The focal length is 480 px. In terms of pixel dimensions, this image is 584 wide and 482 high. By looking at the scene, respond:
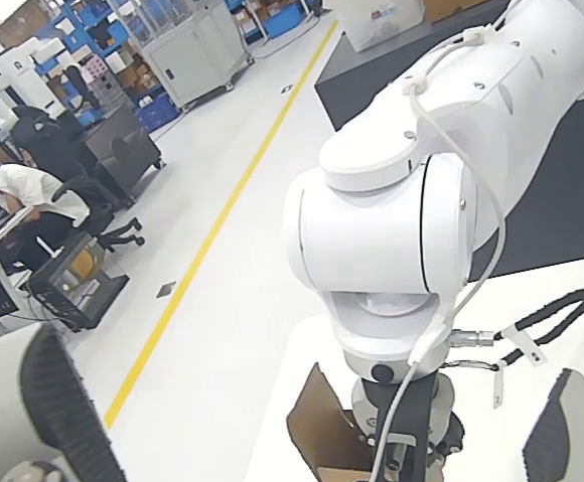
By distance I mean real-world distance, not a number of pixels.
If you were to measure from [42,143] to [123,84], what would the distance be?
14.958ft

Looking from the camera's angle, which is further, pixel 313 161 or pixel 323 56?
pixel 323 56

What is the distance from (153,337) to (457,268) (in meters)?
2.526

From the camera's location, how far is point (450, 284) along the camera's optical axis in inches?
10.35

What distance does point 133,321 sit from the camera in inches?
112.37

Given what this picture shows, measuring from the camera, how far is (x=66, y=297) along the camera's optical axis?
2976 millimetres

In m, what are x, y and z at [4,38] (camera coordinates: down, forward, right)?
(-2.869, 7.503, -4.109)

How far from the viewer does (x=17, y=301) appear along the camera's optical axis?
3.052 m

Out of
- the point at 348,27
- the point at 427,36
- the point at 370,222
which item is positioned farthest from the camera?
the point at 348,27

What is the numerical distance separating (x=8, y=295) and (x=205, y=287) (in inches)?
53.77

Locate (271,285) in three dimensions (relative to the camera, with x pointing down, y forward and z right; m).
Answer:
(0.218, 2.403, -0.101)

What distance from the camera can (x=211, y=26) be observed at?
6.460 metres

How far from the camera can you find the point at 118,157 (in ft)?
15.132

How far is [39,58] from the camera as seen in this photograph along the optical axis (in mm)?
4717

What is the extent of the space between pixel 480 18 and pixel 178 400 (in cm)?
174.1

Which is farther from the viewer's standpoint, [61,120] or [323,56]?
[323,56]

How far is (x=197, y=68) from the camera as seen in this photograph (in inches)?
249.40

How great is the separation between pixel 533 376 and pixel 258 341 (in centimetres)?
159.7

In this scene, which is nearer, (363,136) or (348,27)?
(363,136)

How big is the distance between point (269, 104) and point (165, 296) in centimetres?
265.1

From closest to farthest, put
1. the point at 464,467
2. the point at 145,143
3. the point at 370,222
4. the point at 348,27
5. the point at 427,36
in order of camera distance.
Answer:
the point at 370,222
the point at 464,467
the point at 427,36
the point at 348,27
the point at 145,143

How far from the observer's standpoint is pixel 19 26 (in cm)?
753.9

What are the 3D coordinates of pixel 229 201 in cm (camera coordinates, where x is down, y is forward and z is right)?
(-26.6, 352.8, -43.9)
